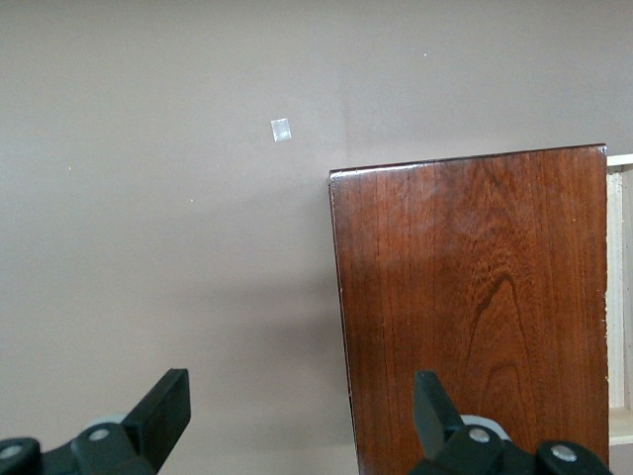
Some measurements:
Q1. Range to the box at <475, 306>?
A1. about 36.8 cm

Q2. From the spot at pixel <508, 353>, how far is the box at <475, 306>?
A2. about 6.0 cm

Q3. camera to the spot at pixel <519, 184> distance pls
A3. about 35.4 cm

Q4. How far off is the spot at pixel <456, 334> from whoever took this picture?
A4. about 37.2 cm

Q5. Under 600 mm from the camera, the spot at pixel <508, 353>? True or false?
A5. true

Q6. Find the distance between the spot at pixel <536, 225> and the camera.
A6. about 35.9 cm

